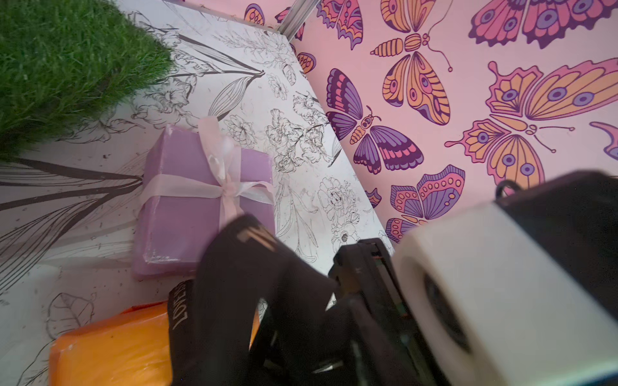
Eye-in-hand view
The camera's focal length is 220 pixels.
Increasing the gripper's distance from the pale ribbon @ column 222, row 151 requires a lateral move to the right.
The direction the lilac box @ column 177, row 228 must move sideways to be horizontally centred in the image is right.
The lilac box @ column 177, row 228 is the target; the vertical direction the pale ribbon @ column 222, row 151 needs to travel in the image is down.
